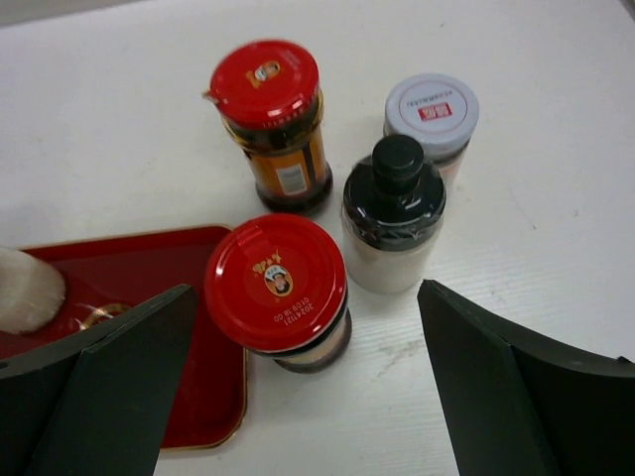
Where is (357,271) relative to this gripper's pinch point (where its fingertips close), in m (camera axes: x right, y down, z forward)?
(0.033, 0.002, 0.135)

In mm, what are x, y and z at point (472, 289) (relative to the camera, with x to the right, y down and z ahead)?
(119, 37, 302)

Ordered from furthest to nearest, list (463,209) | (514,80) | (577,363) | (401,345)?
(514,80)
(463,209)
(401,345)
(577,363)

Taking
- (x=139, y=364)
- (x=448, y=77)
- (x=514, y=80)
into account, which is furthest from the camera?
(x=514, y=80)

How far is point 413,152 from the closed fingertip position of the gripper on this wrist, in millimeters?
89

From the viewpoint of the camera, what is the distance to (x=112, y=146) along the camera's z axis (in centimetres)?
39.5

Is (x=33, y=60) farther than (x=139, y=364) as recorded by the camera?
Yes

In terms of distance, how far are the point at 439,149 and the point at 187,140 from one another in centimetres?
25.4

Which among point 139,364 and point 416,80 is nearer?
point 139,364

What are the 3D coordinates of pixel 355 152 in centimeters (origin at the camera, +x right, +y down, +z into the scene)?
(3.4, -8.3, 36.3)

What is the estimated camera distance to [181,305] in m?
0.13

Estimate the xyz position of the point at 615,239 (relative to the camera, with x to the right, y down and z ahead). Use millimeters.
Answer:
(235, -2, 306)

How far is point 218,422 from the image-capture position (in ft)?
0.91

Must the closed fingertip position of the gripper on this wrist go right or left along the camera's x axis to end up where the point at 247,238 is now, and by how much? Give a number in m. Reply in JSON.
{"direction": "left", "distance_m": 0.029}

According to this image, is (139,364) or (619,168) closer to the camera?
(139,364)

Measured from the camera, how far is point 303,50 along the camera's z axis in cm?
23.5

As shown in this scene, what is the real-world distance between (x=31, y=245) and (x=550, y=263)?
451mm

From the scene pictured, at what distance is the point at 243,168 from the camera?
0.37 m

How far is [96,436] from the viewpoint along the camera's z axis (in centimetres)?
8.3

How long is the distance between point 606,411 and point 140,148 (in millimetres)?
420

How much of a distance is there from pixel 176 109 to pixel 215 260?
0.936 feet

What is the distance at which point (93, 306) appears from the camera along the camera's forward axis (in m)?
0.32

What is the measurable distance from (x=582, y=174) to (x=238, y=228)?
305 mm

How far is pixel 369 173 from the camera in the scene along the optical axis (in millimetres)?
222

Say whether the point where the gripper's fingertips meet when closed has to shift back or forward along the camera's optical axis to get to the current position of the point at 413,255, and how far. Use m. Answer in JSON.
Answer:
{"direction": "forward", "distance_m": 0.087}

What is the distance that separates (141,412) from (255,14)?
471 mm

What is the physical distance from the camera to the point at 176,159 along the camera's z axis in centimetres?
38.0
